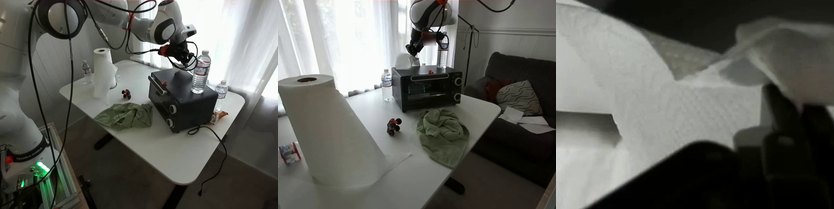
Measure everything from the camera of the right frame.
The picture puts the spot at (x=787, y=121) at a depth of 142 mm.
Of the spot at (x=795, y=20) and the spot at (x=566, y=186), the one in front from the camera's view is the spot at (x=795, y=20).
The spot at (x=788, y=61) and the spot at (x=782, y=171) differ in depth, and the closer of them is the spot at (x=782, y=171).
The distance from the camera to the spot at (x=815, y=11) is 200 mm.
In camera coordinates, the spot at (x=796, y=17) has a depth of 203 mm.
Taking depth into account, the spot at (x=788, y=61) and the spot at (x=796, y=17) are 52 mm apart.
